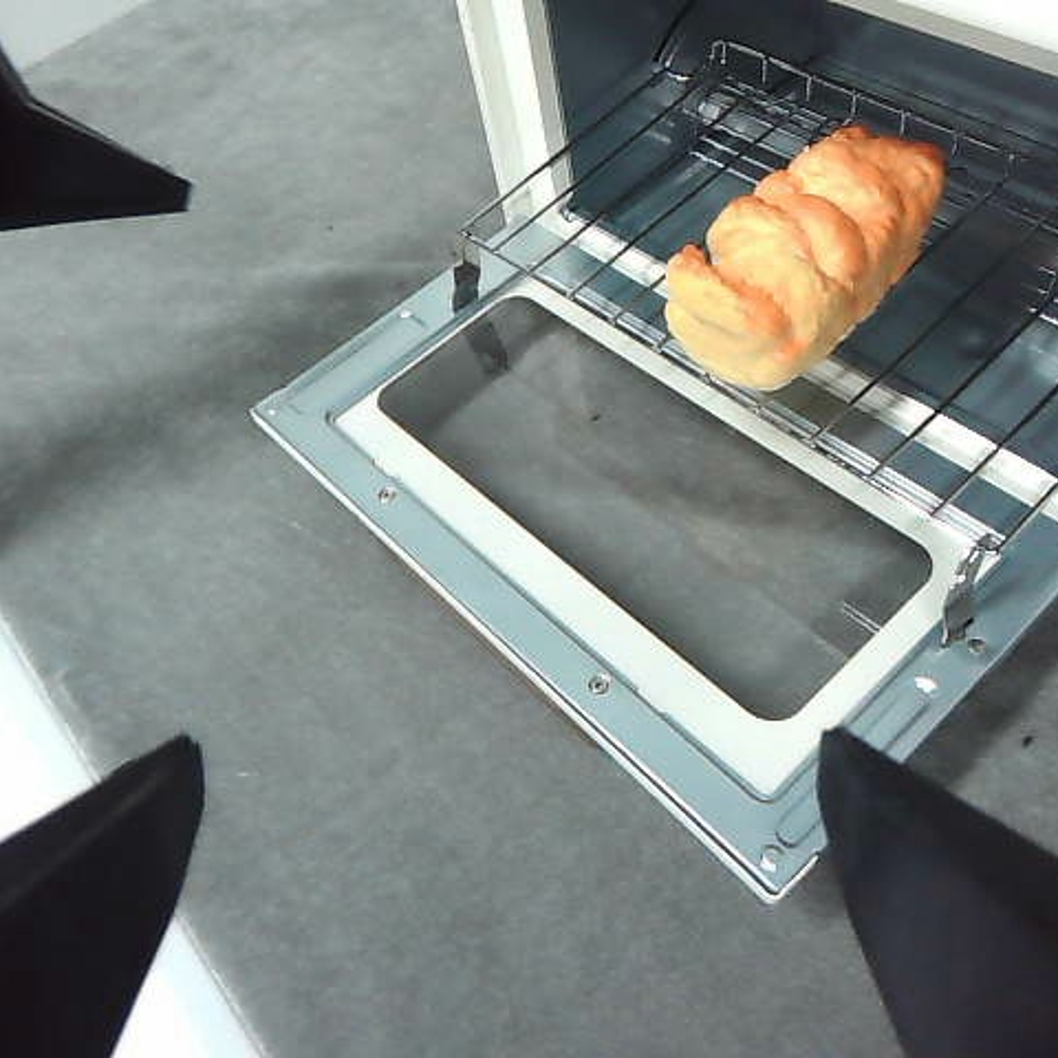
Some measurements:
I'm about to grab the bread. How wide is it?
Roughly 5.8 centimeters
